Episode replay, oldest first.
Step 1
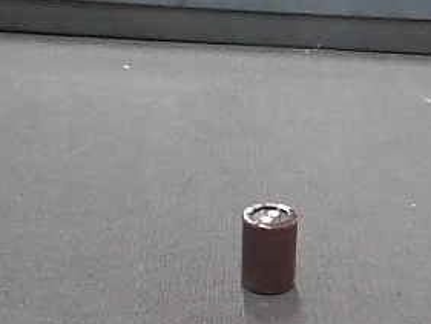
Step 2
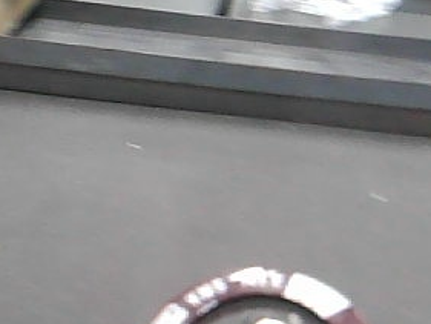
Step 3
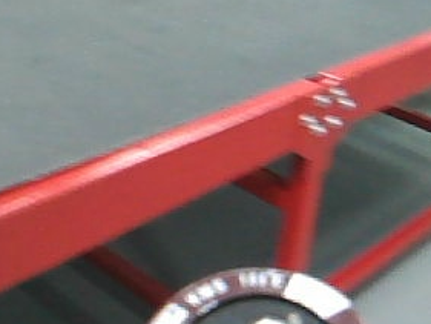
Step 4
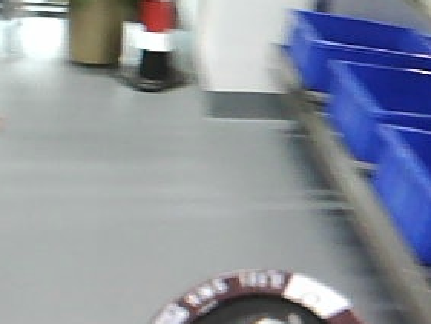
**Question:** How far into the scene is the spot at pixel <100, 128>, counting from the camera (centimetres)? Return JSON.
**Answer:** {"value_cm": 286}

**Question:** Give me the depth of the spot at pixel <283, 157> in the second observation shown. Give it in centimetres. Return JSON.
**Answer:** {"value_cm": 93}

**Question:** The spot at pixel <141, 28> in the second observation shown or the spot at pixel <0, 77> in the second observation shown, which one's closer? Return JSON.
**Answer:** {"value": "spot at pixel <0, 77> in the second observation shown"}

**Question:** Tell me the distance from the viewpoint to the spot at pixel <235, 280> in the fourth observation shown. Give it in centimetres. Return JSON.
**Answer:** {"value_cm": 12}

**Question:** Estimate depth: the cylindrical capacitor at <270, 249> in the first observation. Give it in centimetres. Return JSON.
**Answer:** {"value_cm": 40}

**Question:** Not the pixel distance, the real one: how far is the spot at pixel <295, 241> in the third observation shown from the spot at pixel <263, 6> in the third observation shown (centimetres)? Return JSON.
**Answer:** {"value_cm": 41}

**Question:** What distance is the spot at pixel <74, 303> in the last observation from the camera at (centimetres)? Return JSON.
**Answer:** {"value_cm": 190}

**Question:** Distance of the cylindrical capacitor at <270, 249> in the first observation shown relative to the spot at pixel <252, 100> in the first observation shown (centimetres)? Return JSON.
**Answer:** {"value_cm": 33}

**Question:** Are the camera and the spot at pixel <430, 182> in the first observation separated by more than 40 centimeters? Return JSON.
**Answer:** {"value": true}

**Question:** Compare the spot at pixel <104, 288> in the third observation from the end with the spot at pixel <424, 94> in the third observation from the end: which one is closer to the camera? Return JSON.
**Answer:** {"value": "spot at pixel <104, 288> in the third observation from the end"}

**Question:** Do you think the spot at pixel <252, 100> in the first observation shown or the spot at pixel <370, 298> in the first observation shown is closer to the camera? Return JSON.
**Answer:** {"value": "spot at pixel <370, 298> in the first observation shown"}

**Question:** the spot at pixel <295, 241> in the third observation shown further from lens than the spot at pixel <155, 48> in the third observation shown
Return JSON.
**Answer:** {"value": true}

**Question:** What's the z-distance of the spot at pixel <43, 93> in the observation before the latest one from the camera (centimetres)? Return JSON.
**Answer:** {"value_cm": 90}

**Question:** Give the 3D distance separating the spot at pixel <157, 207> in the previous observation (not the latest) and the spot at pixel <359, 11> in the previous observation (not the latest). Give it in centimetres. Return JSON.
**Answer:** {"value_cm": 62}

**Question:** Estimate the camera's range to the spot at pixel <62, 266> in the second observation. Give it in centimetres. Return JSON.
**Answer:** {"value_cm": 72}

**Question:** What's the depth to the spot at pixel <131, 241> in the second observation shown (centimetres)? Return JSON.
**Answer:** {"value_cm": 77}

